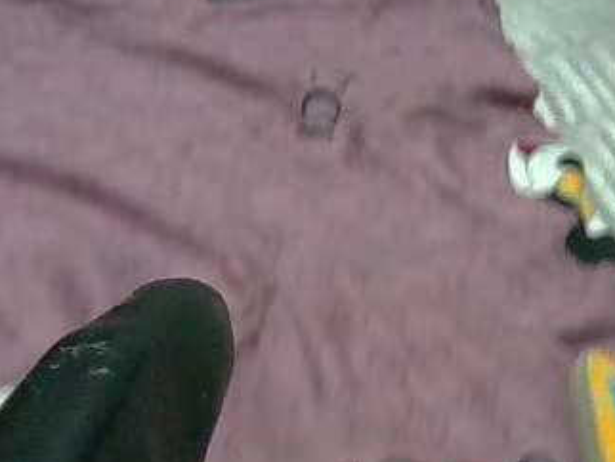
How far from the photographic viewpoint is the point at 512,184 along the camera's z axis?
43.5 centimetres

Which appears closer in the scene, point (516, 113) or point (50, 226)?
point (50, 226)

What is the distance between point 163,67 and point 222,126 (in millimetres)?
66

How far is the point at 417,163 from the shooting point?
0.432 m

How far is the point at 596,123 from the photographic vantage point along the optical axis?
23.13 inches

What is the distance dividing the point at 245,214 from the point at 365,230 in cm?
5.7

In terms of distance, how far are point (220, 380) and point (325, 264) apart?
22.6cm

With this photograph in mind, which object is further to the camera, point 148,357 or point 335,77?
point 335,77

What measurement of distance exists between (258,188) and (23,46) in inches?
6.65

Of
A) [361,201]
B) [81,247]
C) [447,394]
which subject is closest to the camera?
[447,394]

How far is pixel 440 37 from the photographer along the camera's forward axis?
0.584m

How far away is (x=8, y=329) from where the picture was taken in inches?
11.28

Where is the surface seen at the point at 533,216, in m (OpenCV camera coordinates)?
(0.123, -0.008, 0.411)

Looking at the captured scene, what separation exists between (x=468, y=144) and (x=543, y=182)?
51 mm

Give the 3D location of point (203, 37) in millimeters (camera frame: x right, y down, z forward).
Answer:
(-63, -122, 513)

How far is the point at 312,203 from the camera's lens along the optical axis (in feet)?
1.280

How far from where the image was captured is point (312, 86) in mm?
484

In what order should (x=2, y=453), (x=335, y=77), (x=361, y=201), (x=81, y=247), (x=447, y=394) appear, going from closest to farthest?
(x=2, y=453) → (x=447, y=394) → (x=81, y=247) → (x=361, y=201) → (x=335, y=77)

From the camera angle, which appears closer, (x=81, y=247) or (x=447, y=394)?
(x=447, y=394)

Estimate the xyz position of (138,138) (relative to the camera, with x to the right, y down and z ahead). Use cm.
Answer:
(-8.1, -4.5, 40.4)

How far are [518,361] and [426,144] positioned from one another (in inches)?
7.63

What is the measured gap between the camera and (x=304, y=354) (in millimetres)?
260

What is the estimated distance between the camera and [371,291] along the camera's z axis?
0.310 meters
